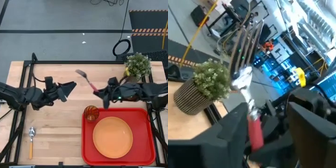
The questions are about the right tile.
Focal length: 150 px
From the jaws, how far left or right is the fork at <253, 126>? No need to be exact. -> 1 cm left
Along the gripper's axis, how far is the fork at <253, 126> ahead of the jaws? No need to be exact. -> 4 cm
